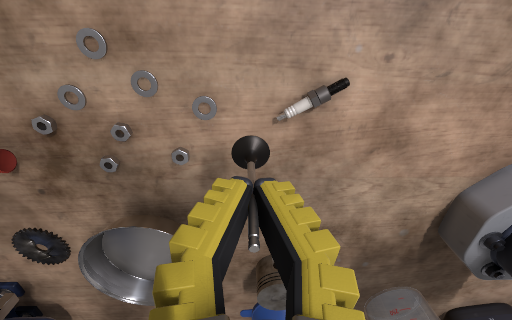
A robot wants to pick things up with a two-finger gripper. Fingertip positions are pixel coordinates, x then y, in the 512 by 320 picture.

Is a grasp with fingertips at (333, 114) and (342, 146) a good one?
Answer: No

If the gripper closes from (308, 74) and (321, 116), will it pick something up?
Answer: Yes

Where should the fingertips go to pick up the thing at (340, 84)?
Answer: [[303, 79], [316, 116]]

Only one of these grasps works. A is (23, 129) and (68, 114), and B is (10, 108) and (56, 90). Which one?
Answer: A

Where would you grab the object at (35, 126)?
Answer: [[29, 105], [63, 140]]

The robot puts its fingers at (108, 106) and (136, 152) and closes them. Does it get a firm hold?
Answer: Yes

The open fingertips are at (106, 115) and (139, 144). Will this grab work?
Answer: Yes

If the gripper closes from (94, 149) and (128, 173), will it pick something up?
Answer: Yes

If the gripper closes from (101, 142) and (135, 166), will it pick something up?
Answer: No

